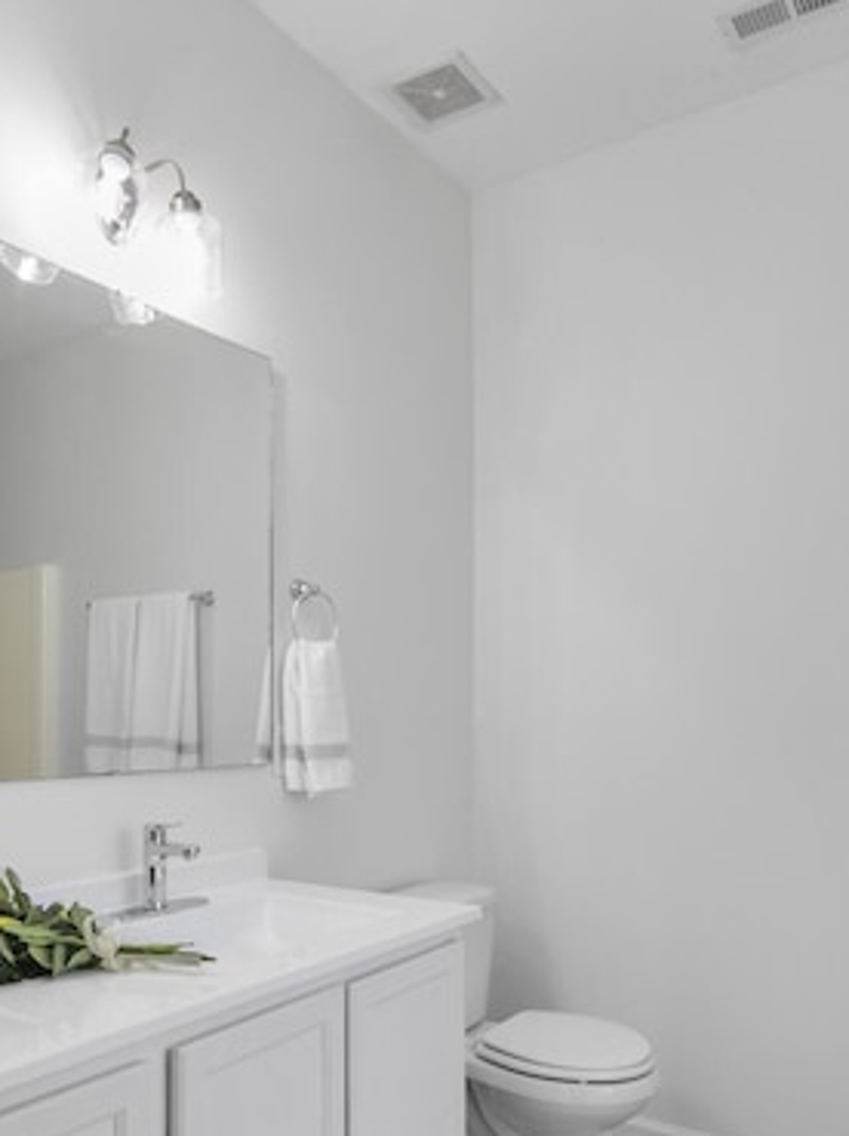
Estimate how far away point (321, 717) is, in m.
2.262
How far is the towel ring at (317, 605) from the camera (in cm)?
236.8
